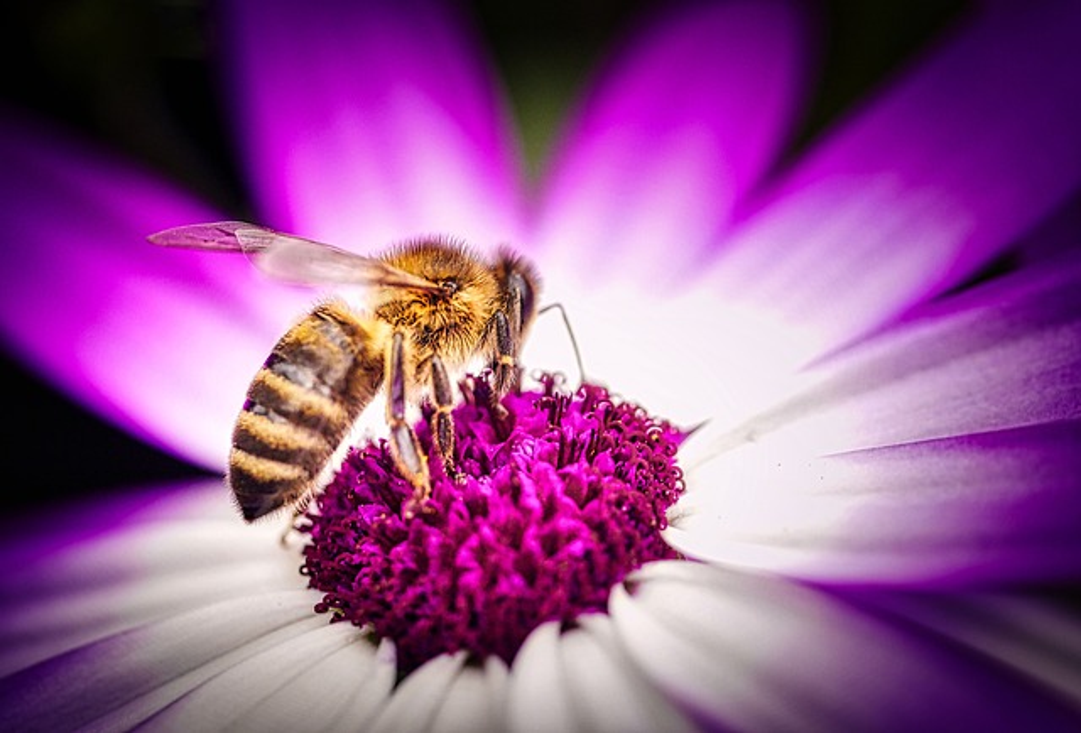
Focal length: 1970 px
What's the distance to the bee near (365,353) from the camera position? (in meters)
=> 0.070 meters
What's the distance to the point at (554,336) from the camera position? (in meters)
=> 0.089 meters
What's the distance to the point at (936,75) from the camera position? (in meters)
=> 0.080 meters
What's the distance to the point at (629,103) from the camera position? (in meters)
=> 0.091 meters
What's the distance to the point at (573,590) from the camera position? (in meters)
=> 0.068 meters
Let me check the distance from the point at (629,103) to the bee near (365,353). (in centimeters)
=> 2.6 centimeters
